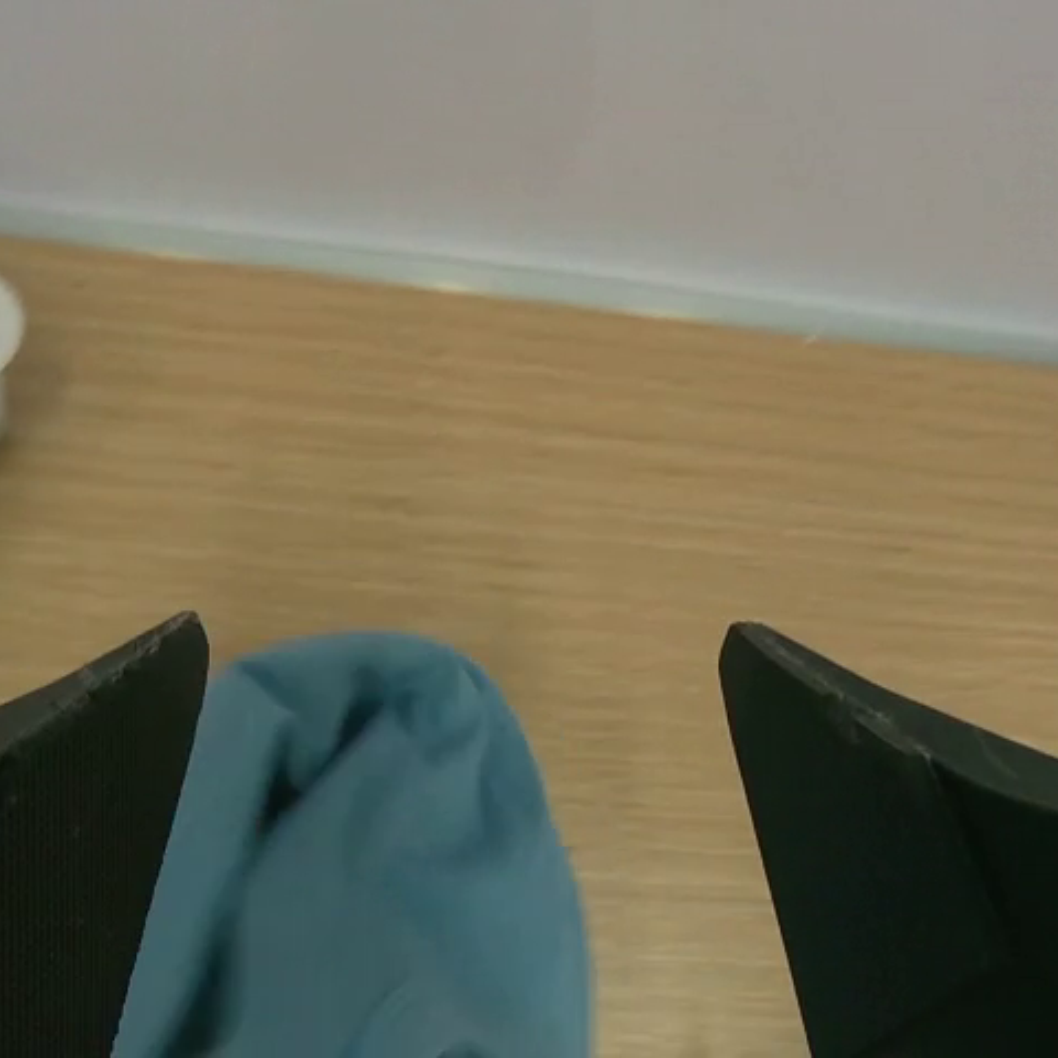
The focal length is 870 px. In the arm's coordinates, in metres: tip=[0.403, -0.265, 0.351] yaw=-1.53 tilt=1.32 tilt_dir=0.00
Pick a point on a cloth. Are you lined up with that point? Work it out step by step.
Cloth: at (364, 898)
Where the gripper would land if it went straight down: (392, 834)
Error right in the image ≈ -0.012 m
Error up in the image ≈ -0.030 m
Image right, in the arm's axes = (cos(yaw), sin(yaw)) = (cos(-1.53), sin(-1.53)) = (0.041, -0.999)
Image up, in the arm's axes = (-sin(yaw), cos(yaw)) = (0.999, 0.041)
Move = error right × image right + error up × image up = -0.012 × (0.041, -0.999) + (-0.030) × (0.999, 0.041) = (-0.030, 0.011) m
Goal = tip + move = (0.403, -0.265) + (-0.030, 0.011) = (0.373, -0.254) m
Distance to move = √((-0.030)² + 0.011²) = 0.032 m
Lined up (within 0.02 m)? 0.032 ≥ 0.02, so no
